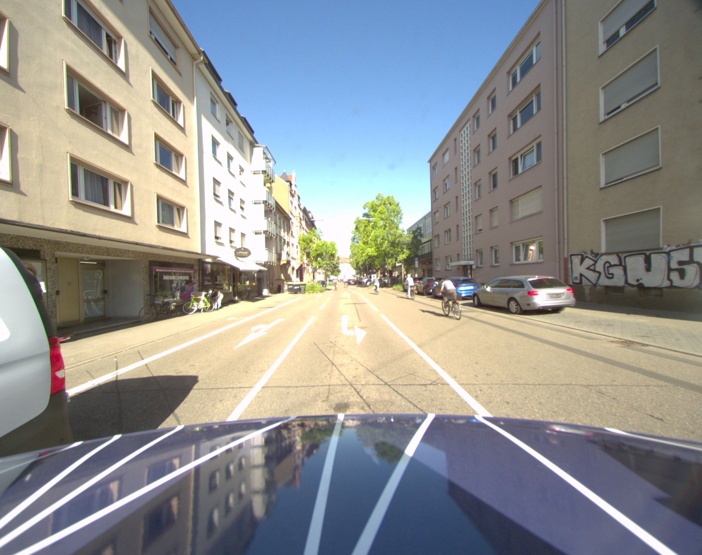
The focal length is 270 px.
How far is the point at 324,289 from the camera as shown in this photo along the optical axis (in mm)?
33778

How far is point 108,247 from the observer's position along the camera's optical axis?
27.6ft

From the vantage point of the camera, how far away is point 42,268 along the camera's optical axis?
6860mm

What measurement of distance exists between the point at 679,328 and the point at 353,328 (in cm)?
896

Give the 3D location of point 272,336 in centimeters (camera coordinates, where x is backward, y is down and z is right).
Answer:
(-806, 180, -241)

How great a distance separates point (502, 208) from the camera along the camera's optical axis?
1869 cm

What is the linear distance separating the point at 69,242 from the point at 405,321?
10610 millimetres

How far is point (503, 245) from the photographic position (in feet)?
61.2

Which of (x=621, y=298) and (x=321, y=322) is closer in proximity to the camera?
(x=321, y=322)

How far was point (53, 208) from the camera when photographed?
7348 millimetres

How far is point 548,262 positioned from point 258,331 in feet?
49.0

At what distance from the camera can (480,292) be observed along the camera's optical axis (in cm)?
1306

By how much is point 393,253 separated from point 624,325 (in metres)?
32.4

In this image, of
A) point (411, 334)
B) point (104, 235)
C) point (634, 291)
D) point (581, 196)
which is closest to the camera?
point (411, 334)

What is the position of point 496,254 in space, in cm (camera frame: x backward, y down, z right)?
(-2022, -168, 1066)

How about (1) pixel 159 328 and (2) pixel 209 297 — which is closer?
(1) pixel 159 328

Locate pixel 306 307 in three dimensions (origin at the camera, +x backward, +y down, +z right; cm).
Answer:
(-1612, 183, -273)

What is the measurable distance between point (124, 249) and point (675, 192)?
18548 mm

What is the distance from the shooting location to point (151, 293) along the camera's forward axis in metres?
10.9

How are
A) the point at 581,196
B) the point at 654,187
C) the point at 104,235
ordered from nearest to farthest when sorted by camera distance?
the point at 104,235, the point at 654,187, the point at 581,196

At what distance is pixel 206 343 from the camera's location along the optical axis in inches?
293

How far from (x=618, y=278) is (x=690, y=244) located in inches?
97.4

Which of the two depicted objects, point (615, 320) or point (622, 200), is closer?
point (615, 320)
